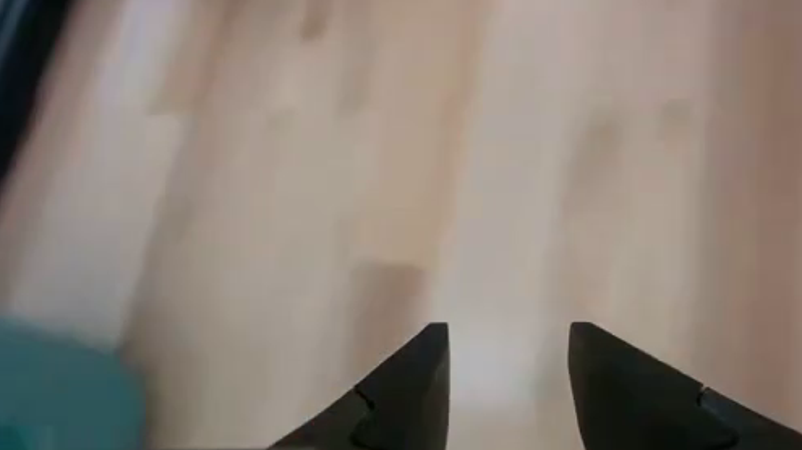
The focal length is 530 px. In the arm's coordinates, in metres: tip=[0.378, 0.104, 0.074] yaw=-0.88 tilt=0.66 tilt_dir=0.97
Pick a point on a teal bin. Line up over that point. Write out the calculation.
Teal bin: at (41, 395)
Spot straight below the gripper: (538, 371)
Error right in the image ~ -0.141 m
Error up in the image ~ -0.009 m
Image right, in the arm's axes = (cos(yaw), sin(yaw)) = (cos(-0.88), sin(-0.88)) = (0.637, -0.771)
Image up, in the arm's axes = (-sin(yaw), cos(yaw)) = (0.771, 0.637)
Move = error right * image right + error up * image up = -0.141 * (0.637, -0.771) + (-0.009) * (0.771, 0.637) = (-0.097, 0.103) m
Target = tip + move = (0.378, 0.104) + (-0.097, 0.103) = (0.281, 0.207) m
Length of the move = sqrt((-0.097)**2 + 0.103**2) = 0.141 m
Lined up to begin with (within 0.02 m)? 0.141 >= 0.02, so no
